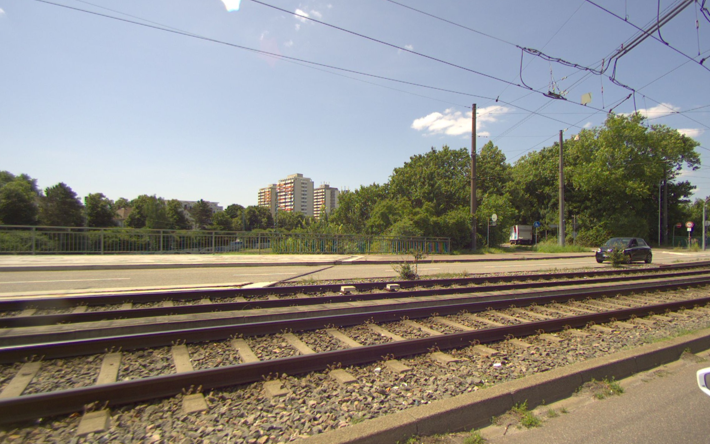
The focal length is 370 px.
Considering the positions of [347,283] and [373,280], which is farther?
[373,280]

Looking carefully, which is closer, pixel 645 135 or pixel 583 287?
pixel 583 287

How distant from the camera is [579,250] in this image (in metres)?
30.8

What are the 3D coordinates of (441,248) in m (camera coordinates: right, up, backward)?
(6.44, -1.90, -27.38)

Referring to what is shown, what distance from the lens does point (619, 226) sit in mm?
50065

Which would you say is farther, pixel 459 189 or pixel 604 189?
pixel 604 189

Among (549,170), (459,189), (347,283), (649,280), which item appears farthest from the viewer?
(549,170)

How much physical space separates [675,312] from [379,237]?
67.7 feet

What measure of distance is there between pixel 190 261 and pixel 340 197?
69.3ft

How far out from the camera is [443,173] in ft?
120

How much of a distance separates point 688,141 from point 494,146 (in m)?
28.0

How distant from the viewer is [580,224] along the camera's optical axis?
2112 inches

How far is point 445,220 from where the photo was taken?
93.0ft

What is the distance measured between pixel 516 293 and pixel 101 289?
8.36 m

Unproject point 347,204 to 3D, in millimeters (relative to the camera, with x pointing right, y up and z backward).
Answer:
(-679, 1529, -34333)

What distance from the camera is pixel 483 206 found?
1308 inches

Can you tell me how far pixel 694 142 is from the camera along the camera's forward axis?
1990 inches

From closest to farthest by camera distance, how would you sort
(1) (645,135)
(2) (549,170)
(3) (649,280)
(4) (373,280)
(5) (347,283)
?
(5) (347,283) < (4) (373,280) < (3) (649,280) < (1) (645,135) < (2) (549,170)

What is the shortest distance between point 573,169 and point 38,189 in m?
98.2

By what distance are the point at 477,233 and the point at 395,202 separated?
25.0ft

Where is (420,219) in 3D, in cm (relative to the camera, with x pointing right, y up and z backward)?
(500, 16, -2797)

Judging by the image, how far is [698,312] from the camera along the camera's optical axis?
21.4 feet

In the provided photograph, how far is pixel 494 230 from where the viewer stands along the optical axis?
3326 centimetres
